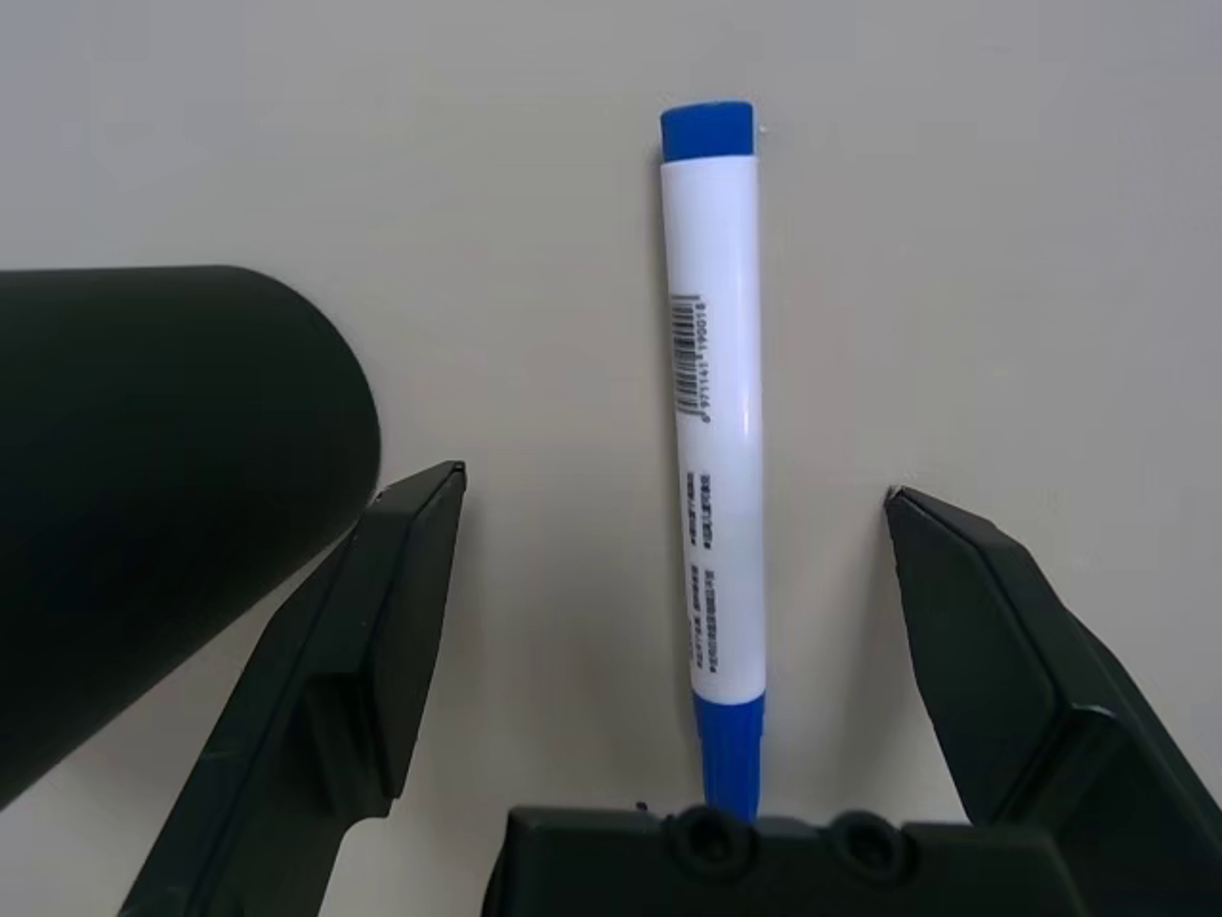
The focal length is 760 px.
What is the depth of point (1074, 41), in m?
0.111
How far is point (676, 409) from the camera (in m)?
0.138
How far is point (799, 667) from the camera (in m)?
0.155
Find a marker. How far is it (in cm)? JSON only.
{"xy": [711, 421], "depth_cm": 13.2}
